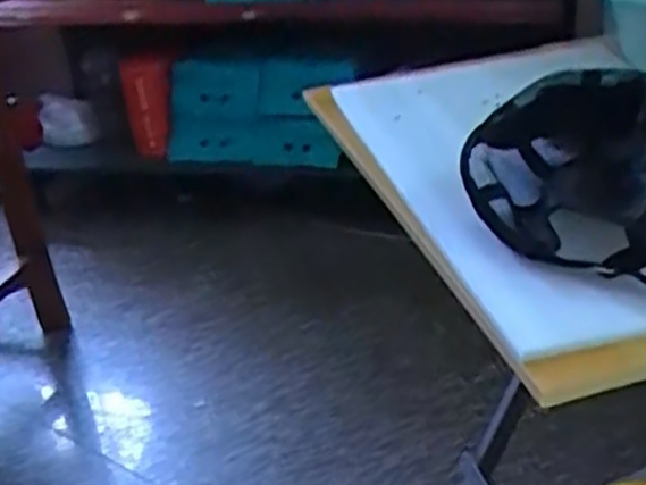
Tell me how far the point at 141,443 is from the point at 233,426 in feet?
0.440

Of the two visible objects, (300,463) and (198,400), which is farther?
(198,400)

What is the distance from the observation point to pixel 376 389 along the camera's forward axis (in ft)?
4.419

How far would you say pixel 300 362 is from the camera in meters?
1.410

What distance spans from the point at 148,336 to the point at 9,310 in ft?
0.753

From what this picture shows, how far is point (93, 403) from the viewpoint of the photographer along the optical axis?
4.555 ft

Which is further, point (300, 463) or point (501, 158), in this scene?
point (300, 463)

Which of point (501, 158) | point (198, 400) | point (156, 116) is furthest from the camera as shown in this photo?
point (156, 116)

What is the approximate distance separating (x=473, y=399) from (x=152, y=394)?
50.9 cm

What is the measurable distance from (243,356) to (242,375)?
0.049 metres

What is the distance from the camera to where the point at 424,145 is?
0.817 metres

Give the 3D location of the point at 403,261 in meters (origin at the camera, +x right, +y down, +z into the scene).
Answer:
(0.139, 0.033, 1.499)

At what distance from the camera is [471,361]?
51.91 inches

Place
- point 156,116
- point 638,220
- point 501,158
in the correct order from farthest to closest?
point 156,116, point 501,158, point 638,220

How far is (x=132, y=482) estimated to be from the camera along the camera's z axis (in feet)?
3.947

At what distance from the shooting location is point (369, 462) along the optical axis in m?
1.202

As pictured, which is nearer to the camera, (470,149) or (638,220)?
(638,220)

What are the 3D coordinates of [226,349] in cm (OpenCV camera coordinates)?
(-16.0, 17.7, 144.8)

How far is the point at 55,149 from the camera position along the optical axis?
1734 millimetres

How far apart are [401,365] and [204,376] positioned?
1.033 feet

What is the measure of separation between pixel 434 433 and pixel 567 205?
73.4 centimetres

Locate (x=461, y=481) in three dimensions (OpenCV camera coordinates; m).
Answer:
(0.178, 0.306, 1.114)

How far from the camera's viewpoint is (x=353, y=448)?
1236 millimetres
